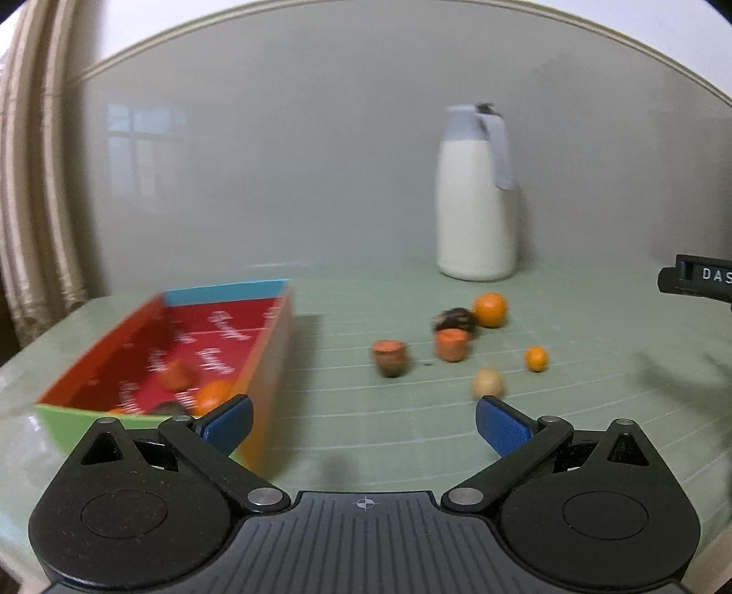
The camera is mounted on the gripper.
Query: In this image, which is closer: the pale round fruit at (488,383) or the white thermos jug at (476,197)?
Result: pale round fruit
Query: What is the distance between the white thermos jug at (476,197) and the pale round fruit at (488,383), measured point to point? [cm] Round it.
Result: 30
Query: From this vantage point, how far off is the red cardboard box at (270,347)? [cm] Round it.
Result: 25
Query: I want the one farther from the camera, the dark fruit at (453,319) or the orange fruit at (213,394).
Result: dark fruit
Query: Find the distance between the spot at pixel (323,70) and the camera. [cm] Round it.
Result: 47
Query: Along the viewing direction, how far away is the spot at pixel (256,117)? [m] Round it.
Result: 0.50
